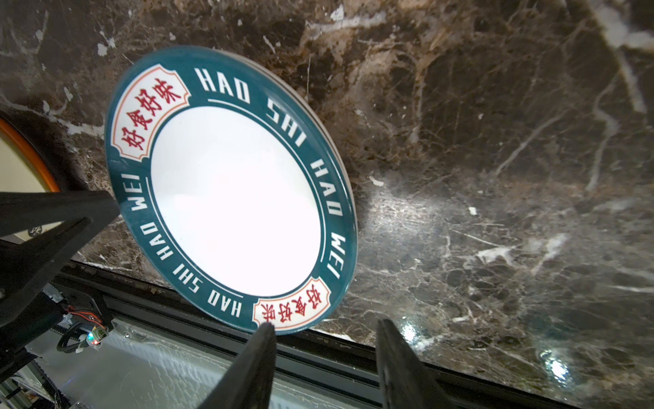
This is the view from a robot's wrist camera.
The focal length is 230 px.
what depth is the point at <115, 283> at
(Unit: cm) About 30 centimetres
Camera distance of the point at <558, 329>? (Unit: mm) About 146 millimetres
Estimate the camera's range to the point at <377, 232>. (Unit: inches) About 6 inches
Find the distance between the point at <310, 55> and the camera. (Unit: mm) About 128 millimetres
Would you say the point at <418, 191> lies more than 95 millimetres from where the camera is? Yes
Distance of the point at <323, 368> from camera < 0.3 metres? Yes
